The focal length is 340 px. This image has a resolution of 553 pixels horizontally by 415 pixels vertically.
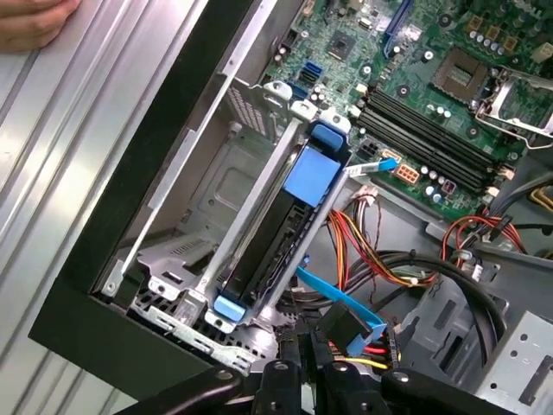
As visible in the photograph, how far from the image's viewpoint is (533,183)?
310 mm

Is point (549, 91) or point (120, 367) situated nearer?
point (120, 367)

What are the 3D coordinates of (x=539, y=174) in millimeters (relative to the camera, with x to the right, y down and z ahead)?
(257, -37, 329)

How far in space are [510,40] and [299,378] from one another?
365 millimetres

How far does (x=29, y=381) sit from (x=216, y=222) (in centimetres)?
26.2

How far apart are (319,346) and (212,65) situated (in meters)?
0.14

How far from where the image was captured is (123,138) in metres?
0.34

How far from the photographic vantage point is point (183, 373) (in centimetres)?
17.2

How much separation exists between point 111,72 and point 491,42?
369 mm

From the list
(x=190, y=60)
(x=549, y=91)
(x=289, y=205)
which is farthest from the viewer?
(x=549, y=91)

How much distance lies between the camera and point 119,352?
6.79 inches

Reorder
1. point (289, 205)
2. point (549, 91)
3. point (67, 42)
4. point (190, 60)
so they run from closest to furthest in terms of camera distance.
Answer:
1. point (190, 60)
2. point (289, 205)
3. point (549, 91)
4. point (67, 42)

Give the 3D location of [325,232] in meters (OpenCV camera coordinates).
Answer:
(0.048, 0.020, 0.338)

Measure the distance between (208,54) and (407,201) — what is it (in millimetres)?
240

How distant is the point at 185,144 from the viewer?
0.569 ft

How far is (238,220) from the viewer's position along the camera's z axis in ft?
0.62

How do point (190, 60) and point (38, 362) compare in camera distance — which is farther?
point (38, 362)

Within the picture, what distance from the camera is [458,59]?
31.7cm

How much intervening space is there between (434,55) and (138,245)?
30.9 cm

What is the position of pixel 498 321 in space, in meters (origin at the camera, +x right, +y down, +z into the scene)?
(0.144, 0.071, 0.220)

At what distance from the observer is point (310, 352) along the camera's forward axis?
0.441 feet

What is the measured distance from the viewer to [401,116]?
31.5 centimetres

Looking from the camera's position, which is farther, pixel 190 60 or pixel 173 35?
pixel 173 35
